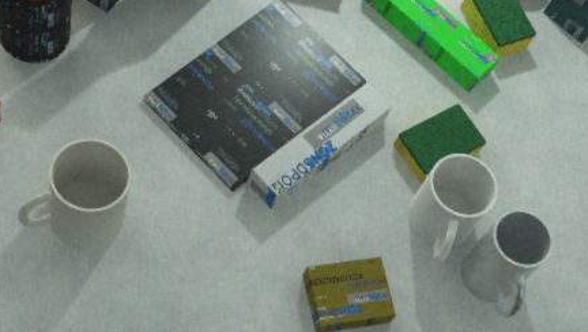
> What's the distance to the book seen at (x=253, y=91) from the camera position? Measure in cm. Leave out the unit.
145
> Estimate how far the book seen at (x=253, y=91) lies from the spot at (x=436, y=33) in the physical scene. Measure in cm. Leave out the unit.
24
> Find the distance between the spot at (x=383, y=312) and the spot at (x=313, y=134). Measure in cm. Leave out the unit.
22
